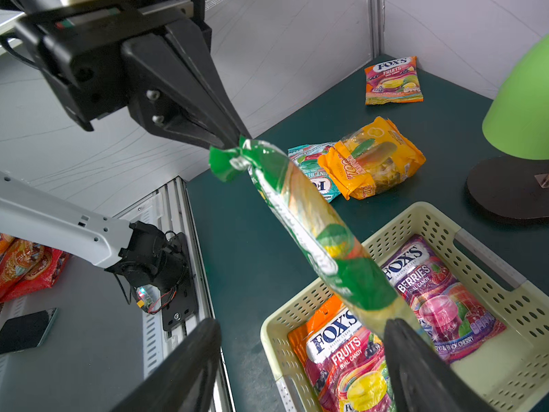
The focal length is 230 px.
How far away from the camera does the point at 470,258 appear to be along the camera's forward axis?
1.046ft

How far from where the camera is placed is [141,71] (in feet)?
0.417

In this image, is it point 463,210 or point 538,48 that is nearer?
point 538,48

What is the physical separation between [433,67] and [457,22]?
120 millimetres

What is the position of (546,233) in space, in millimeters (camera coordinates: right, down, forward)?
(420, 40, 314)

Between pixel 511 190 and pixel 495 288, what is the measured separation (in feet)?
0.604

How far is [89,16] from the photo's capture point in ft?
0.403

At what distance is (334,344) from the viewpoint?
0.323 m

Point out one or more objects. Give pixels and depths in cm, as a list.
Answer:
- orange fruit-print bag [393,79]: 61.1 cm
- yellow-orange candy bag [370,160]: 43.8 cm

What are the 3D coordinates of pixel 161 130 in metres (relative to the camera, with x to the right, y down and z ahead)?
(-0.074, -0.047, 0.161)

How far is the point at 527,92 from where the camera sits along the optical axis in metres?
0.189

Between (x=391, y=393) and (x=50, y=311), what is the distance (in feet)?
2.505

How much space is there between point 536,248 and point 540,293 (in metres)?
0.129

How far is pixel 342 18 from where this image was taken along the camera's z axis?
1.965 ft

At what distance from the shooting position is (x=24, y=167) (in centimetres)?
58.1

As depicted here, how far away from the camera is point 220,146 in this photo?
144mm

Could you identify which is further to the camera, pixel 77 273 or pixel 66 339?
pixel 77 273

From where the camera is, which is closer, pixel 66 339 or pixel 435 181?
pixel 435 181
